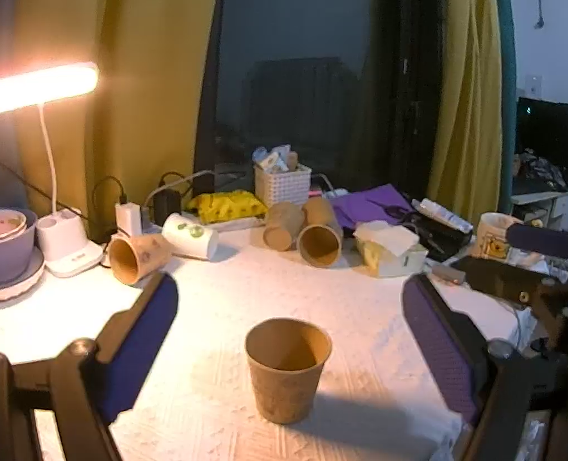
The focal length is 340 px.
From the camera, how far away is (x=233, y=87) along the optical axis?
0.76m

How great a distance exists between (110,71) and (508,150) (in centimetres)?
127.9

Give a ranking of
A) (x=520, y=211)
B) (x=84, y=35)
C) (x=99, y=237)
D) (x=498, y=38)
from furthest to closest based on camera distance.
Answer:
1. (x=520, y=211)
2. (x=498, y=38)
3. (x=99, y=237)
4. (x=84, y=35)

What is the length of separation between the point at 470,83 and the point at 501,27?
30.4 cm

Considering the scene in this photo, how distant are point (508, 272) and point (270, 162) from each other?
592mm

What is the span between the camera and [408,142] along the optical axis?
3.956 ft

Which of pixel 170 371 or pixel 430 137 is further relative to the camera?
pixel 430 137

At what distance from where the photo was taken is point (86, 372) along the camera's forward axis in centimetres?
6.8

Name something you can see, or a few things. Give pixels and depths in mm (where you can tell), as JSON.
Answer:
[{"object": "white tablecloth", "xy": [207, 442], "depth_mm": 251}, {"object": "brown paper cup", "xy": [287, 368]}]

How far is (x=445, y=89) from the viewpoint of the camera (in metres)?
1.05

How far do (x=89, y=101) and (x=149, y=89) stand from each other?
11.0 cm

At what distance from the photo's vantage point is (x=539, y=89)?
1492 millimetres

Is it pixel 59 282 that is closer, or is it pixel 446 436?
pixel 446 436

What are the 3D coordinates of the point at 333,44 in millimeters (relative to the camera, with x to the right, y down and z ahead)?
(160, -595, 971)

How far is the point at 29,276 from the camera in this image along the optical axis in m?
0.39

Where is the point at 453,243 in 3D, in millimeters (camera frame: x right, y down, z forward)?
(331, 33, 613)

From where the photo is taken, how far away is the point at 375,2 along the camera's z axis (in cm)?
111.5

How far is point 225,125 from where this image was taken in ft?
2.54
